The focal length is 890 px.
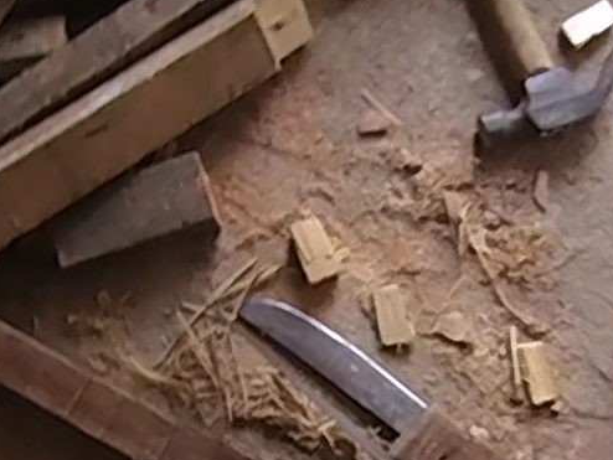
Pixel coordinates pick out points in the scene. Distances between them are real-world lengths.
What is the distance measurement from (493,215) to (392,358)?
14.2cm

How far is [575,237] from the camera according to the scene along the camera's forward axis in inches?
28.57

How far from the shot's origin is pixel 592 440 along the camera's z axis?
685mm

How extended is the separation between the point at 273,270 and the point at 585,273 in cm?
24.5

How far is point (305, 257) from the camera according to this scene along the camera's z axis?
70.2 cm

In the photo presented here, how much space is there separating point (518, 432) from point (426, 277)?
5.38 inches

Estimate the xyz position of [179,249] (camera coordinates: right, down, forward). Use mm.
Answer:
(-104, 16, 727)

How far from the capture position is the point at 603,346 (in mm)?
704

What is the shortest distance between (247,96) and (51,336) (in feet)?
0.839

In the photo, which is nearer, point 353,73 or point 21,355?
point 21,355

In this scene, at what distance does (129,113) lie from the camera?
68.0 centimetres

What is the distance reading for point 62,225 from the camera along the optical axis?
695 millimetres

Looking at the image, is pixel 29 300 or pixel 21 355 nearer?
pixel 21 355

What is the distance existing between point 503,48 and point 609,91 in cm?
9.1

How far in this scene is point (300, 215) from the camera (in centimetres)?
72.8

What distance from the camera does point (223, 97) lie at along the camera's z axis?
0.721 metres

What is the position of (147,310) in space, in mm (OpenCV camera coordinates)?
(-129, 65, 716)

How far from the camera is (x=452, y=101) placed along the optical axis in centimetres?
75.7

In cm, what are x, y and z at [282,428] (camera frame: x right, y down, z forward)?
(-1.9, 15.2, 68.2)

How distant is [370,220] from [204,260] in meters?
0.139
